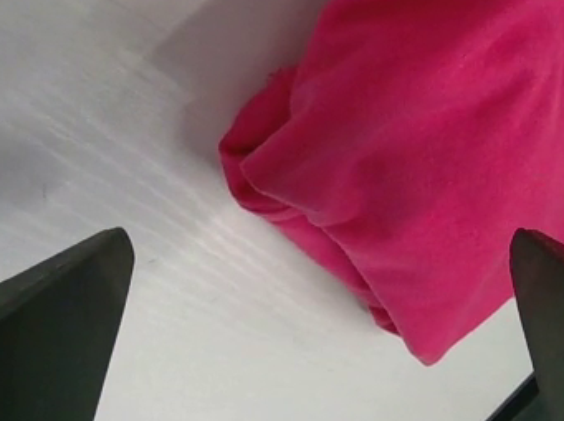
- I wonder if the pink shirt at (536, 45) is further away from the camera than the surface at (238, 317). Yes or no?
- No
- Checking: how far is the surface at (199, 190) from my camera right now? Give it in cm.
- 18.8 cm
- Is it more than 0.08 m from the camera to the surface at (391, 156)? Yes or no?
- Yes
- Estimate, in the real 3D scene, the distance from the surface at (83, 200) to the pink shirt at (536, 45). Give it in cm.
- 11.8 cm
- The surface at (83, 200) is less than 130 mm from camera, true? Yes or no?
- No
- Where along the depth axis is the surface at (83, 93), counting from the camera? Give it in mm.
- 153 mm
